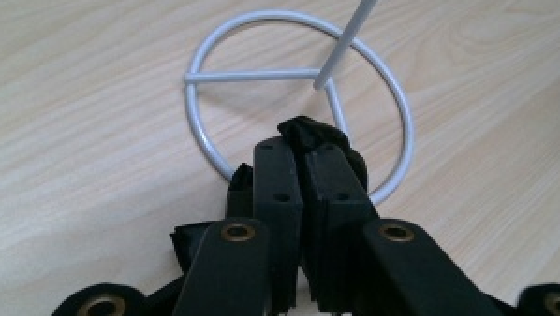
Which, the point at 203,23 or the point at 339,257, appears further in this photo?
the point at 203,23

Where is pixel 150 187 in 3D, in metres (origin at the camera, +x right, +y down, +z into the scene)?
(-0.061, 0.014, 0.190)

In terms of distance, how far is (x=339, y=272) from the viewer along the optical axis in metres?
0.087

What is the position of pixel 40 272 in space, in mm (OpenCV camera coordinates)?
(-98, 47, 160)

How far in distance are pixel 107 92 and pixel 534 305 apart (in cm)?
20.0

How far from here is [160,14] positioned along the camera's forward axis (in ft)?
0.785

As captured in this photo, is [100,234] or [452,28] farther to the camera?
[452,28]

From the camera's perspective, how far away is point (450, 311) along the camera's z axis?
5.7cm

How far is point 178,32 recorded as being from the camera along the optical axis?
237 millimetres

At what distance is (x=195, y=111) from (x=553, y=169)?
0.798ft

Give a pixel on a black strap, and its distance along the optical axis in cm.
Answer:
[313,137], 12.1 cm

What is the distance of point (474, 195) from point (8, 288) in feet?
0.806

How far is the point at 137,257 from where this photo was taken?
17.4 cm

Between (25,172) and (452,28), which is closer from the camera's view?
(25,172)

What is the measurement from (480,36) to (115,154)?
28.7cm

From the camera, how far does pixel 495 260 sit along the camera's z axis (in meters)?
0.231

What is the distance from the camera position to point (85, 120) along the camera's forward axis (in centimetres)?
19.5

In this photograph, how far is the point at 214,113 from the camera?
0.716ft
